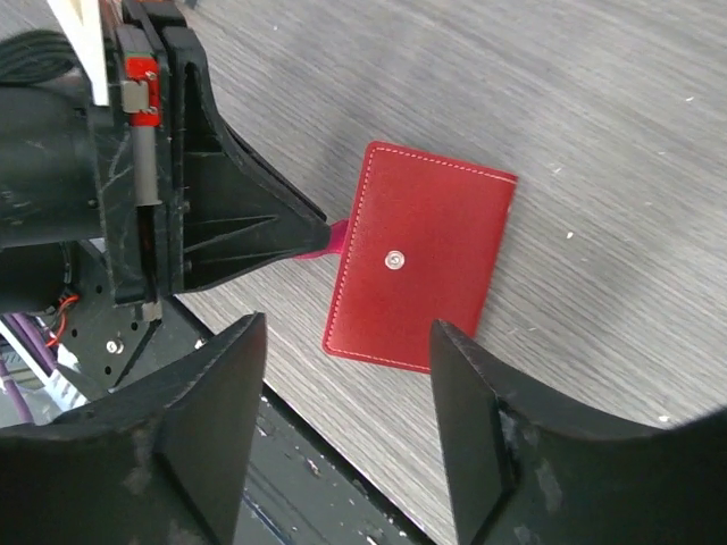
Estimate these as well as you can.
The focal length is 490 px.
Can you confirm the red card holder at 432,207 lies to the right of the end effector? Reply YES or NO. YES
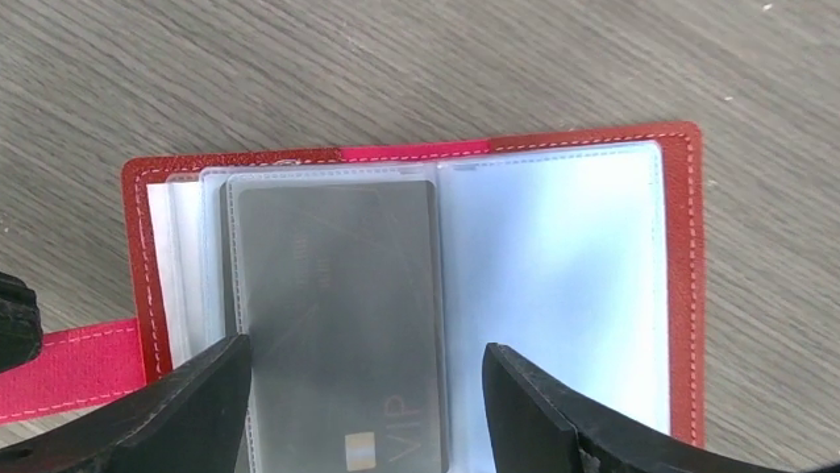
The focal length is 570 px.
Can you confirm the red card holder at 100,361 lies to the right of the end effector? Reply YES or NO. NO
